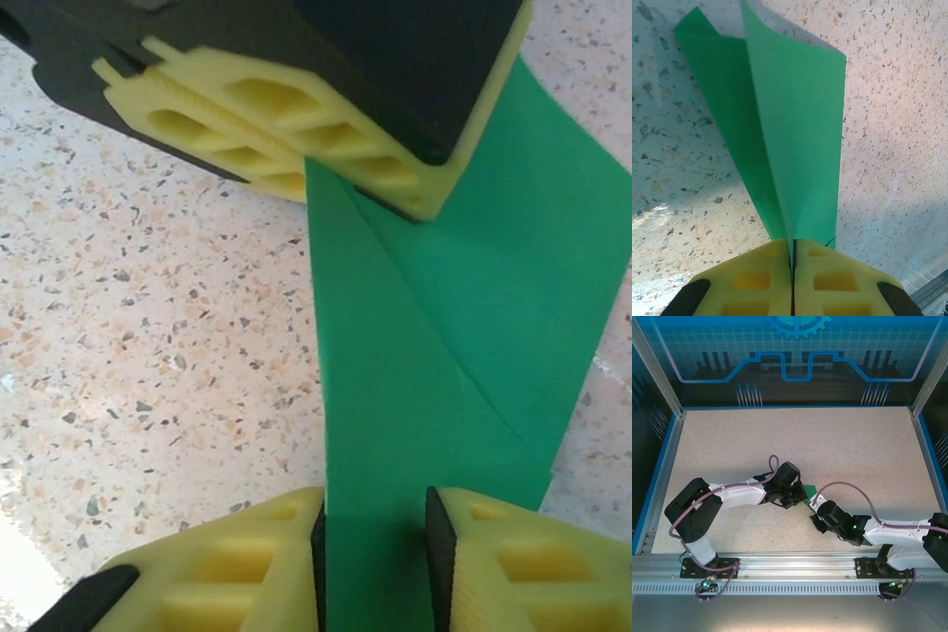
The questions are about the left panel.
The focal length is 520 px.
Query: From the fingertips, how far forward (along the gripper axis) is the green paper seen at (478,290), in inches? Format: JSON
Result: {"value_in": 2.5}
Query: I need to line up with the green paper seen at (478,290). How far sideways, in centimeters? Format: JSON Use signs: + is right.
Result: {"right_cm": 2.7}
